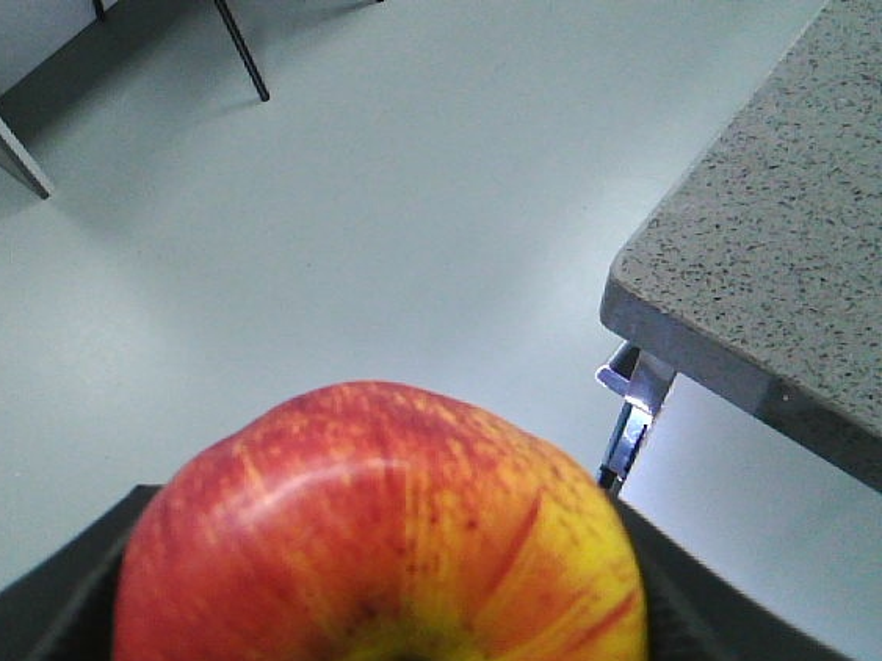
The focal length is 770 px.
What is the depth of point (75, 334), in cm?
140.8
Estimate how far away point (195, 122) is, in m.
1.597
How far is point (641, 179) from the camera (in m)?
1.388
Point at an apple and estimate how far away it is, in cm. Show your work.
Position in the image: (383, 570)
Edges: (121, 567), (636, 567)
Size in the image = 636 - 121 = 515 px
True size ≈ 5.9 cm
Distance = focal length * true size / size in the image = 770 * 5.9 / 515 = 8.8 cm
